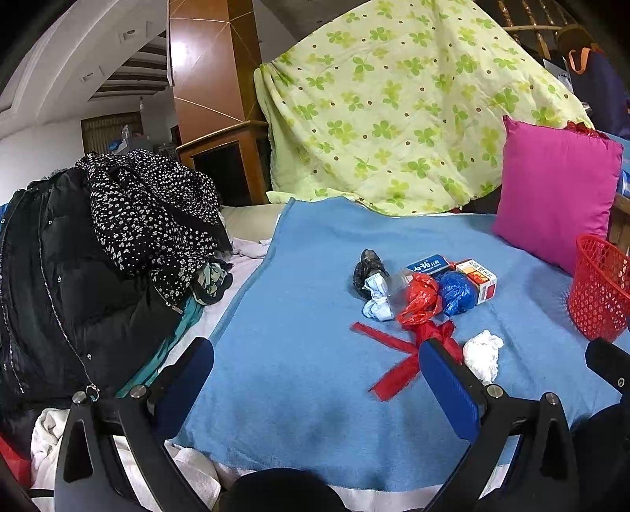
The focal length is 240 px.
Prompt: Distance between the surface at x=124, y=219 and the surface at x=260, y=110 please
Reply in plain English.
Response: The distance is about 88.8 centimeters.

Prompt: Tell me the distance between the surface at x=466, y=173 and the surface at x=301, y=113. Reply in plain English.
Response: Around 78.5 centimeters.

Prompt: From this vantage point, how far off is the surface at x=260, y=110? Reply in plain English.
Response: Approximately 98.2 centimeters.

